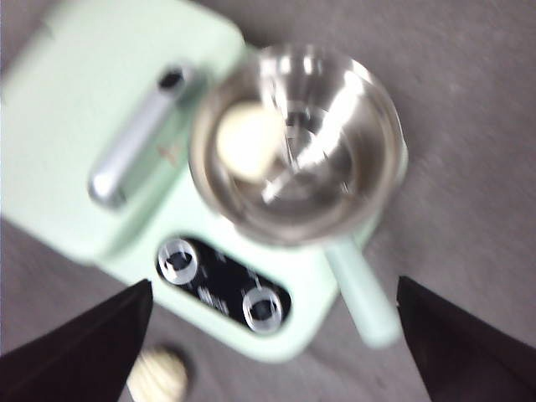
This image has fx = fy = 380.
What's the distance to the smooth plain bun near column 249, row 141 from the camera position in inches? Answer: The smooth plain bun near column 249, row 141 sits about 11.5 inches away.
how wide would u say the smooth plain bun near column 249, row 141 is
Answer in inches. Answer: Maybe 1.9 inches.
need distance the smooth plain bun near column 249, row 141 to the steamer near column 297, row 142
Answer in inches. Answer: Roughly 1.7 inches in a straight line.
